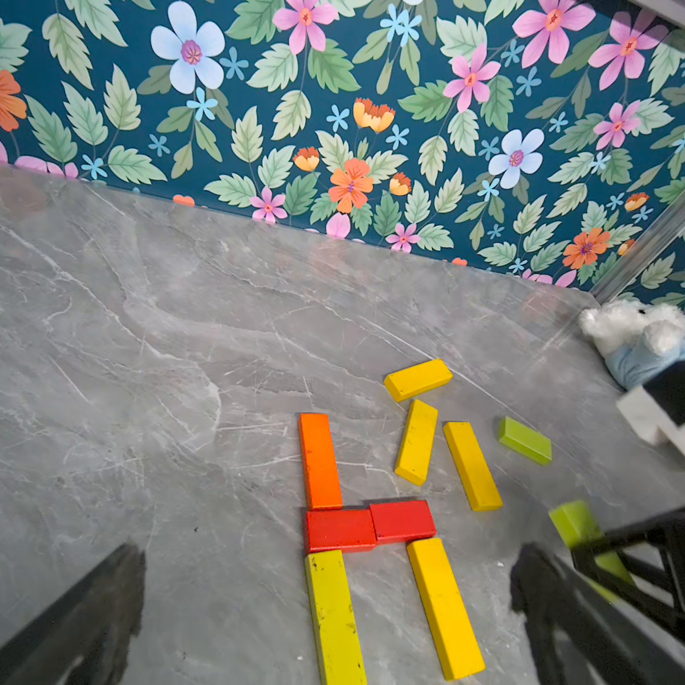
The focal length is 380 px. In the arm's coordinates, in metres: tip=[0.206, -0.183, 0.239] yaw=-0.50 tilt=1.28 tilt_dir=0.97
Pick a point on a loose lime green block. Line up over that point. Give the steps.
Loose lime green block: pixel (523, 439)
Spot straight below the gripper: (226, 684)
Error right in the picture ≈ 0.300 m
Error up in the picture ≈ 0.216 m
Picture right, in the arm's axes = (cos(yaw), sin(yaw)) = (cos(-0.50), sin(-0.50)) = (0.878, -0.479)
Picture up, in the arm's axes = (-sin(yaw), cos(yaw)) = (0.479, 0.878)
Move = error right × picture right + error up × picture up = 0.300 × (0.878, -0.479) + 0.216 × (0.479, 0.878) = (0.367, 0.046) m
Goal = tip + move = (0.206, -0.183) + (0.367, 0.046) = (0.573, -0.137) m
Length of the move = √(0.367² + 0.046²) = 0.370 m
Lined up already (within 0.02 m)? 0.370 ≥ 0.02, so no
